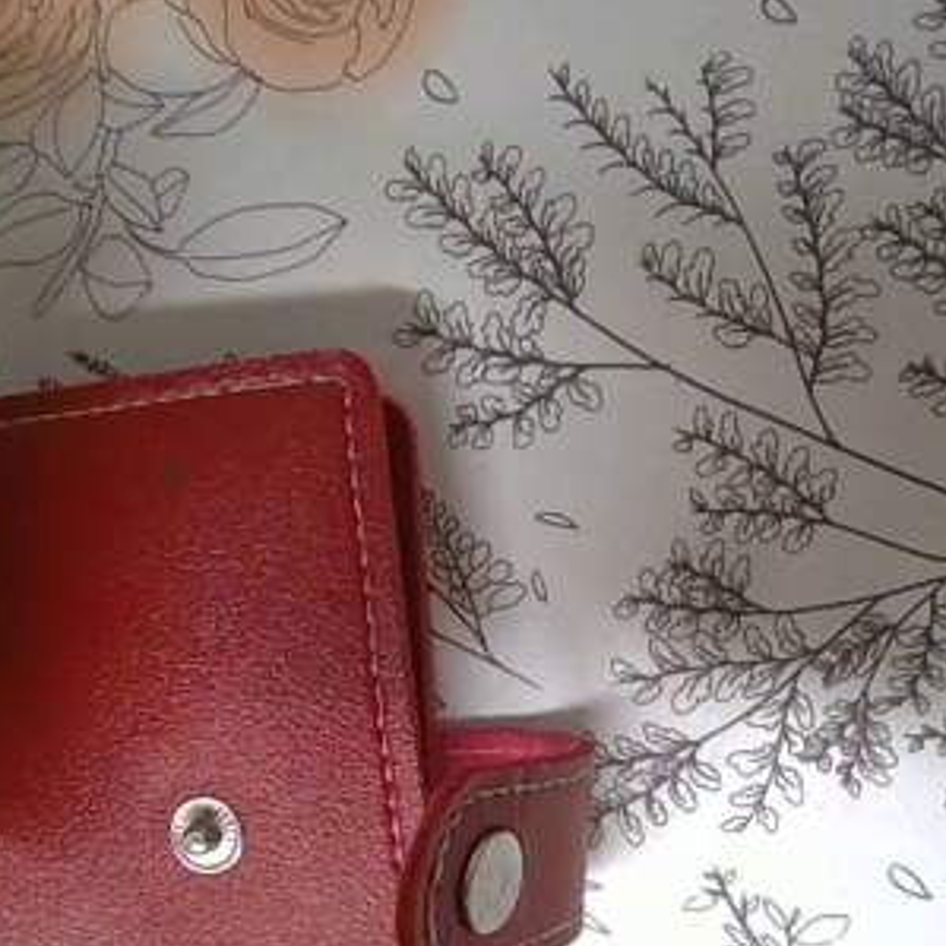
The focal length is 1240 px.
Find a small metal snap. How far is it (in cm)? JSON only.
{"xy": [491, 881], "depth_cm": 11.7}
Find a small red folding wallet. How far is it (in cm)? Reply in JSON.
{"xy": [219, 795], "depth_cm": 13.6}
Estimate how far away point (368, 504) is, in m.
0.128
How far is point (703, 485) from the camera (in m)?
0.140
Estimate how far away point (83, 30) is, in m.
0.146
